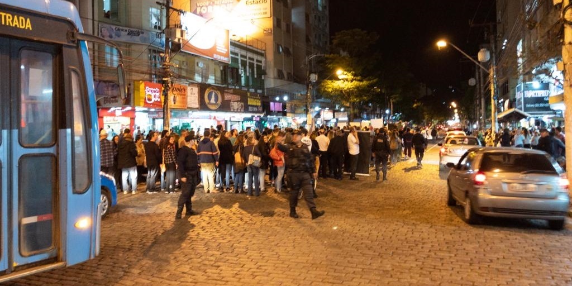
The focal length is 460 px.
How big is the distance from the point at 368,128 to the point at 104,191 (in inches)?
561

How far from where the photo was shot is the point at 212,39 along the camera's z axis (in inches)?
1243

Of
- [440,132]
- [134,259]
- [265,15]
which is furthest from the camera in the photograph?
[440,132]

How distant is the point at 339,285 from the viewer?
222 inches

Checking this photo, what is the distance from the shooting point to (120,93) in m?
5.40

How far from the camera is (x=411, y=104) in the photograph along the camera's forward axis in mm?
65250

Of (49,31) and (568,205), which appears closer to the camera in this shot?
(49,31)

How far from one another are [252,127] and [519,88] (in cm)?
2193

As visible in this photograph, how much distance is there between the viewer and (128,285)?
572 centimetres

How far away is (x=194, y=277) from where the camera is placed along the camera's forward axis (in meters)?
6.02

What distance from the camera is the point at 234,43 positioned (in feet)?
123

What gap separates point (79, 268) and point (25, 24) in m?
3.43

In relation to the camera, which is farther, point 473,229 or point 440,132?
point 440,132

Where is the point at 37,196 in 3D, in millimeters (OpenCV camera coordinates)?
(-2654, 575, 4863)

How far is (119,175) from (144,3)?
54.0 feet

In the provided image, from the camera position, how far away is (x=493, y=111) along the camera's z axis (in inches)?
981

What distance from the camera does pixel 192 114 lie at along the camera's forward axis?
96.0 feet

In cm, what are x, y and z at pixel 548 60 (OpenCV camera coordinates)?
(1051, -330, 1827)

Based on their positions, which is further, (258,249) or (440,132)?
(440,132)

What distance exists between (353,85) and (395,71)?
48.1 feet

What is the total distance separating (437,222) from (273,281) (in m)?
4.77

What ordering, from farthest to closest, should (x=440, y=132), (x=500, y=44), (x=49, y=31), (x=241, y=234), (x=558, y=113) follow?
(x=440, y=132) → (x=500, y=44) → (x=558, y=113) → (x=241, y=234) → (x=49, y=31)

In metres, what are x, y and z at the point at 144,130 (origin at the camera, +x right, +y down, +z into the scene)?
(-7.83, -0.67, 25.31)
